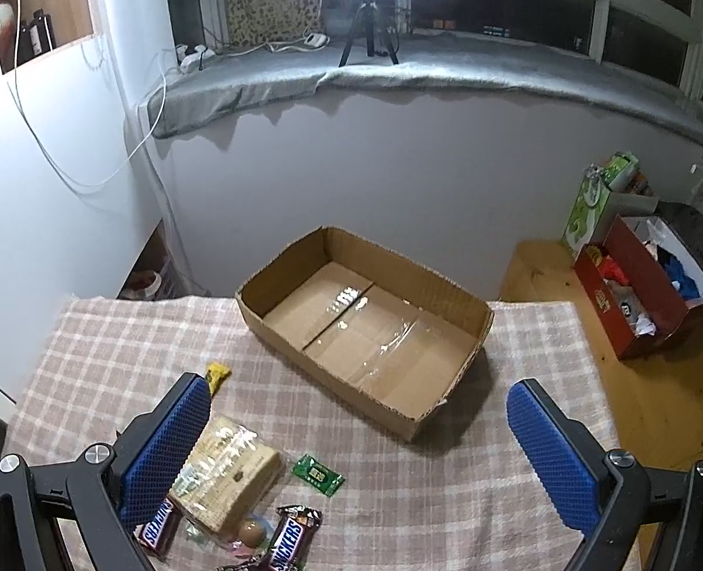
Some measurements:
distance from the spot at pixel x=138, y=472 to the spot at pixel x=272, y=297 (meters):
0.397
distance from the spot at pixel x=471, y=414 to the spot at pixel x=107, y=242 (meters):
0.741
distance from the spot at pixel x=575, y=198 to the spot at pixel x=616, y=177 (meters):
0.147
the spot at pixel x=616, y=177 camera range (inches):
26.1
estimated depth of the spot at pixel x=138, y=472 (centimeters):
6.6
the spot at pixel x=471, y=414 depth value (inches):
14.1
